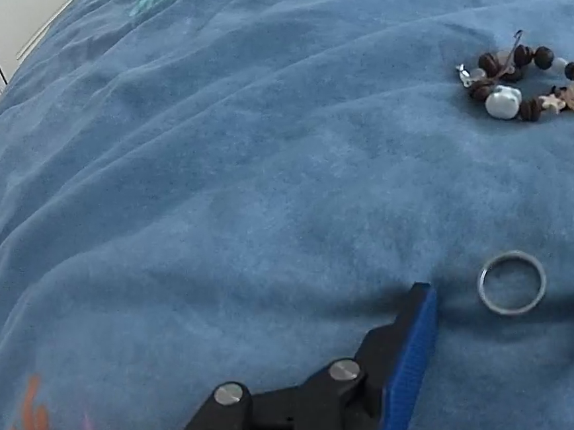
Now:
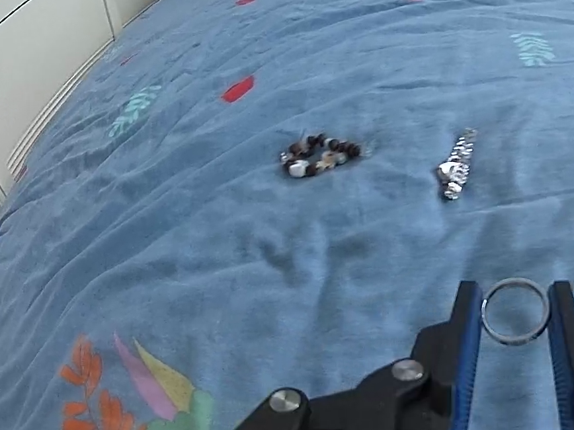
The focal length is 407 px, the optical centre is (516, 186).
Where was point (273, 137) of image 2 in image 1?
[440, 34]
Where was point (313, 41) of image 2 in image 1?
out of view
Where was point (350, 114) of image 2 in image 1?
out of view
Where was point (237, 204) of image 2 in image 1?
[367, 156]
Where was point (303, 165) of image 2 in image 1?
[516, 97]
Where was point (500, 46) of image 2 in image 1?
out of view
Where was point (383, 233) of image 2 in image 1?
out of view
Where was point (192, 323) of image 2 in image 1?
out of view
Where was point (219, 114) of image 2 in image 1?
out of view
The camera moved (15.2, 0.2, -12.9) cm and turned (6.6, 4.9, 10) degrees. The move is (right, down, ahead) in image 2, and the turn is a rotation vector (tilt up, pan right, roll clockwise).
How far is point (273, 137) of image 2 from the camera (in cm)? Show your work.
Same point in image 1: (440, 34)
Lens distortion: too large to triangulate
Estimated depth ≈ 31.0 cm
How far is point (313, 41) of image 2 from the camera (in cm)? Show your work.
Same point in image 1: out of view, so can't triangulate
Estimated depth ≈ 44.5 cm
